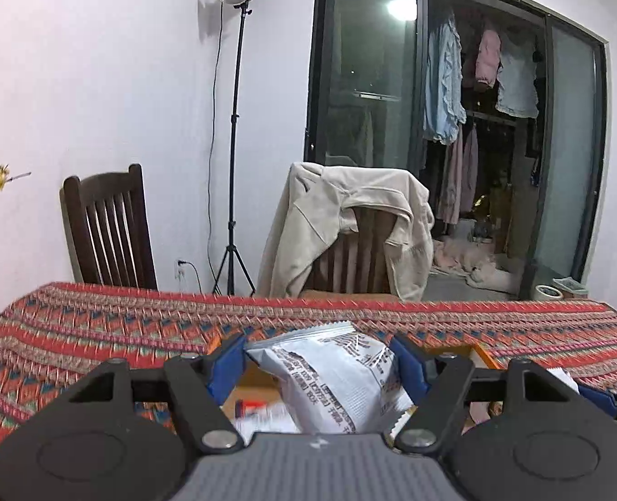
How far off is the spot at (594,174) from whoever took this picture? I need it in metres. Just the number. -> 1.91
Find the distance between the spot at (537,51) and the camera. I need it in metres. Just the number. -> 2.16
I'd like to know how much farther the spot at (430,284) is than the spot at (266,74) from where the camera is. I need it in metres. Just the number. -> 1.05
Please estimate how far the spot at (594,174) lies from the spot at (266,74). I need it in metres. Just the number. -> 2.49
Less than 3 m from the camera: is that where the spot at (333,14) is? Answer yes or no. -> Yes
